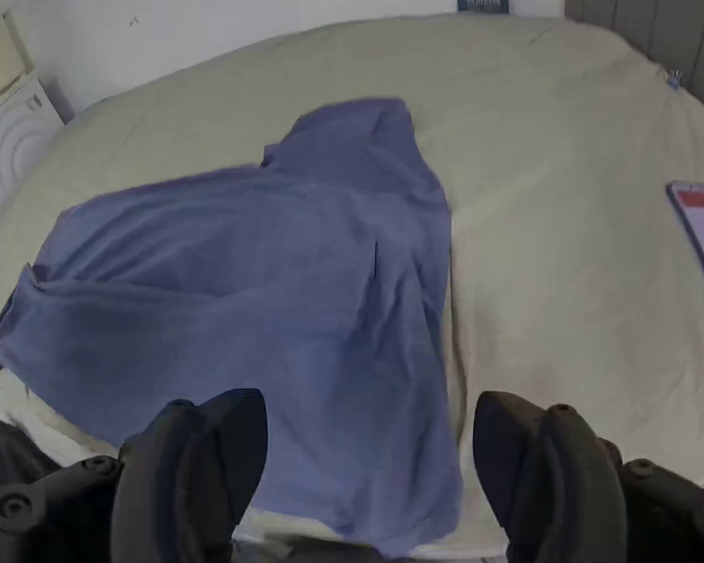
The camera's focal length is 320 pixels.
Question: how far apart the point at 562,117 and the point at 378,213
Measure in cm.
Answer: Somewhere around 28.4 centimetres.

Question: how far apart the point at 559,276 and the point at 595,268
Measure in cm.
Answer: Somewhere around 3.8 centimetres.

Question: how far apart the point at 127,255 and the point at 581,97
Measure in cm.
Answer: Somewhere around 64.4 centimetres.

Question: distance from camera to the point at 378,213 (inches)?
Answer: Roughly 11.0 inches.

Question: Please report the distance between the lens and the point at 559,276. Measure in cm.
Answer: Maybe 22.7 centimetres.

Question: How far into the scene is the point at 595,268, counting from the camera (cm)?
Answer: I'd say 22.1 centimetres.

